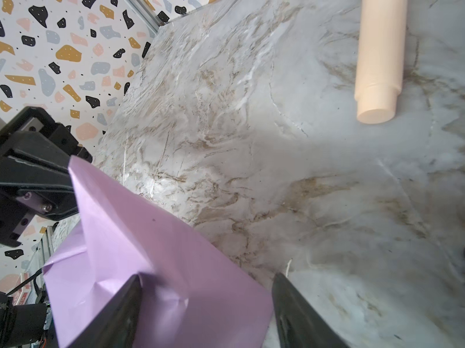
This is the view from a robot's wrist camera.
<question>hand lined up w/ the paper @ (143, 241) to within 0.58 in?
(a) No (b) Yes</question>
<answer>a</answer>
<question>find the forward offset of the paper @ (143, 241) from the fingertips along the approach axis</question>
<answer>0.3 in</answer>
